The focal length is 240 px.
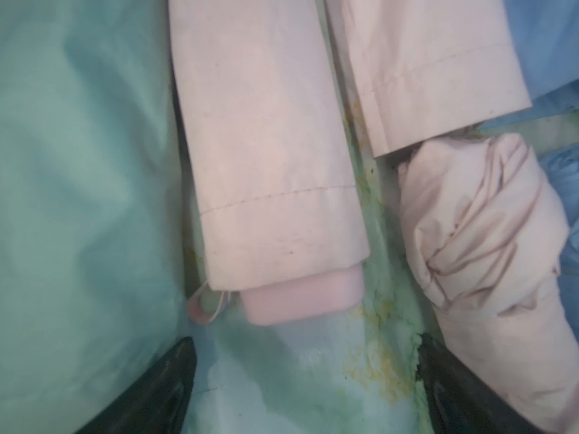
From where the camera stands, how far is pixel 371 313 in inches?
5.00

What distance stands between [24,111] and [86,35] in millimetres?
26

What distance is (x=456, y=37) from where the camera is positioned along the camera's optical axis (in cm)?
8.4

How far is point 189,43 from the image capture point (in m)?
0.085

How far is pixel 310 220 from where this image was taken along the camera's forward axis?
8.3 cm

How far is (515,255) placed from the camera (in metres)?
0.081

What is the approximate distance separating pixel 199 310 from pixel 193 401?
0.133 ft

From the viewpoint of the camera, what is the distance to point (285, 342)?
0.122 m

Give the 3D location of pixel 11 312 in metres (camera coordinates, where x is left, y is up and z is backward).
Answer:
(0.074, -0.024, -0.069)

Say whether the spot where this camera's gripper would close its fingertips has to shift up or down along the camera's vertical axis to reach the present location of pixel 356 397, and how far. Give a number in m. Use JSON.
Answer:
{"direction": "down", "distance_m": 0.039}

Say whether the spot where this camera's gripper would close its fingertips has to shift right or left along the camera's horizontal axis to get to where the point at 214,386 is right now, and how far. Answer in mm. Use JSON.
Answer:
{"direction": "left", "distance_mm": 40}

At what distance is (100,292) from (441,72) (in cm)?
13.2

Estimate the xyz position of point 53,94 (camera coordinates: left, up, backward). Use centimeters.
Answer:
(6.5, 3.2, -6.9)

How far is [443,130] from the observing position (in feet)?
0.295

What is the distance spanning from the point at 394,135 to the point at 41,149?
0.381ft

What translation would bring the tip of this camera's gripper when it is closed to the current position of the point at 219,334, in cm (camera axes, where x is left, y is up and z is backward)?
(3.8, -0.3, -2.3)

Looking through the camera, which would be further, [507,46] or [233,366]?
[233,366]

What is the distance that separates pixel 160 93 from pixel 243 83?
0.030 meters

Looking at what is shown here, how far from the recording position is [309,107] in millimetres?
84

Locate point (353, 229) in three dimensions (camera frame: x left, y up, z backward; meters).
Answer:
(-0.023, -0.004, -0.086)

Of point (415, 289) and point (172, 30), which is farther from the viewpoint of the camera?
point (415, 289)

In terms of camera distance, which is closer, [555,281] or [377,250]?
[555,281]

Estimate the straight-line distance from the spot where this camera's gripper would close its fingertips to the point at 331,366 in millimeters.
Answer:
41

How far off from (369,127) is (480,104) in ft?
0.130

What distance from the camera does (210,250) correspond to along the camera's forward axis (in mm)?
87
